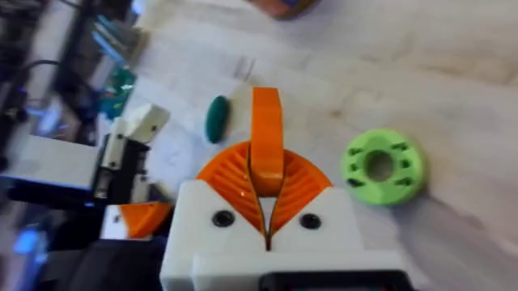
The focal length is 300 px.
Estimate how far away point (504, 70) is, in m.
0.309
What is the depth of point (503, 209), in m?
0.277
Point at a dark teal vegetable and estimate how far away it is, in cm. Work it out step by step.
Location: (216, 119)
Edges: (210, 141), (223, 96)
Apparent span = √((223 − 210)² + (141 − 96)²) = 47 px
Physical span ≈ 8.9 cm
Distance from the camera = focal length × physical span / apparent span = 300 × 8.9 / 47 = 56.8 cm
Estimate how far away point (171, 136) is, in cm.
66.6
